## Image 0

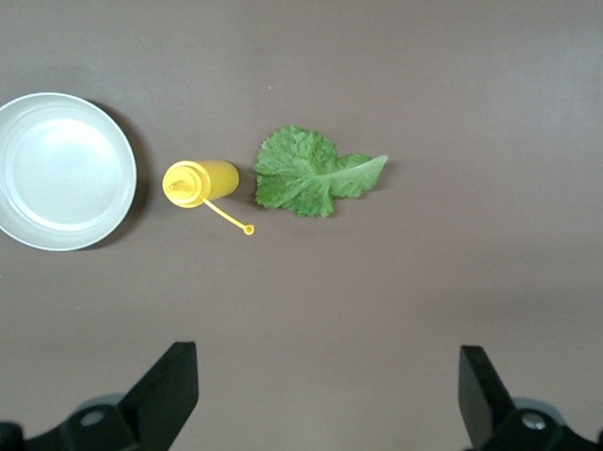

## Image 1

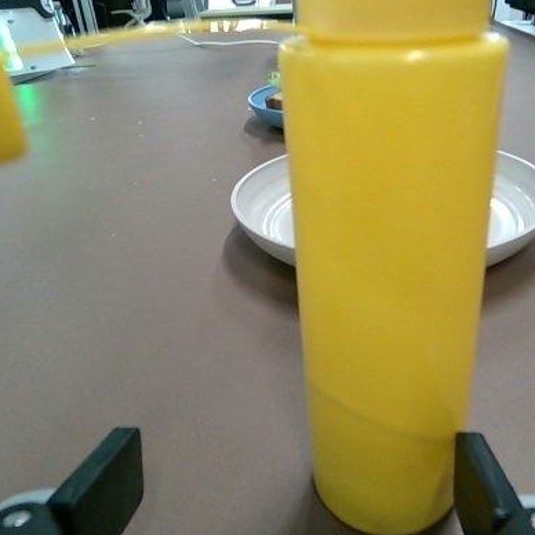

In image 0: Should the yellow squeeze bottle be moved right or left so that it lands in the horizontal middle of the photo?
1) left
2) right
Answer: 2
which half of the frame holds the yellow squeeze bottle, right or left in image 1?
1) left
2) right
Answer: 2
